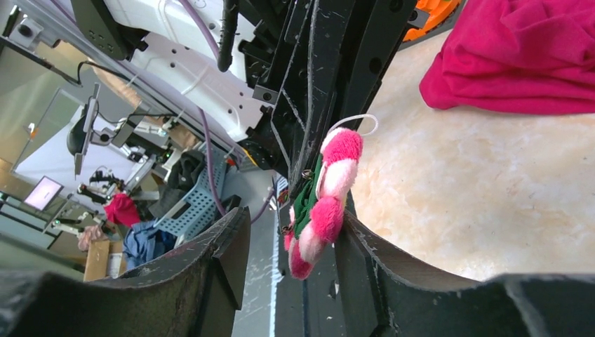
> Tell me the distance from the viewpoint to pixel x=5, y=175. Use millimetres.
3168 millimeters
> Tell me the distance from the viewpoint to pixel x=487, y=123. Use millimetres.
346 millimeters
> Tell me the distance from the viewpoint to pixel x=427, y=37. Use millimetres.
543 millimeters
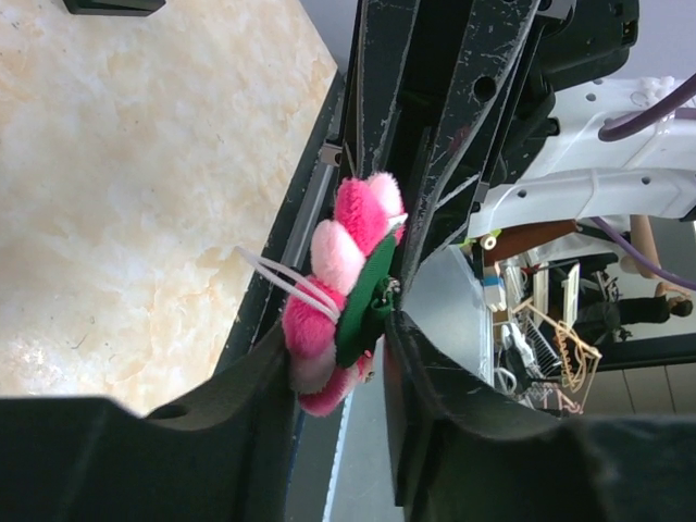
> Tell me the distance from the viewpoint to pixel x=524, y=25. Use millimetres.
158 millimeters
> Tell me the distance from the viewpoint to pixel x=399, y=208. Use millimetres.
138 millimeters
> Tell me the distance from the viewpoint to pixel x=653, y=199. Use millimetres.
390 millimeters
